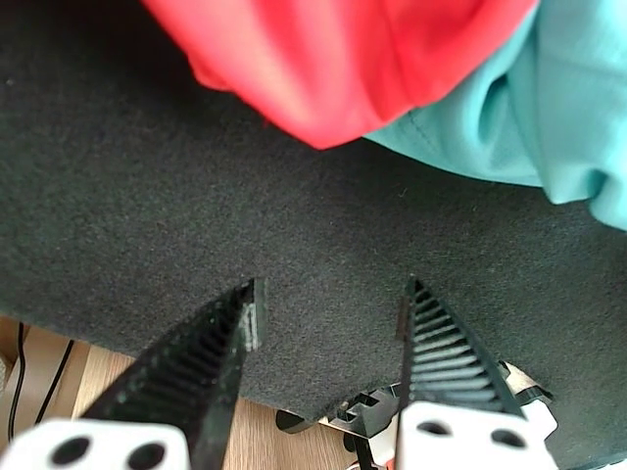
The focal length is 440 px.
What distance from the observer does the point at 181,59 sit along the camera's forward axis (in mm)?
149

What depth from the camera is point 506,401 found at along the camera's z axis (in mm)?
86

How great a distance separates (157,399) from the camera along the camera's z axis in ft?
0.282

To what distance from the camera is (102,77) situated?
0.490 ft

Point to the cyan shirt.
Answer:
[549, 98]

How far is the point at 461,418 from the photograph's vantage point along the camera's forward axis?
0.078 metres

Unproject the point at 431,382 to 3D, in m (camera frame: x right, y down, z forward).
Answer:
(0.024, 0.030, 0.091)

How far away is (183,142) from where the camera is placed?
16.6cm

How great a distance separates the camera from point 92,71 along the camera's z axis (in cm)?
14.8

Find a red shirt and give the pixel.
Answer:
(333, 59)

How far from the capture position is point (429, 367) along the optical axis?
94 mm

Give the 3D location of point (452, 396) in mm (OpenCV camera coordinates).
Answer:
(27, 32, 88)
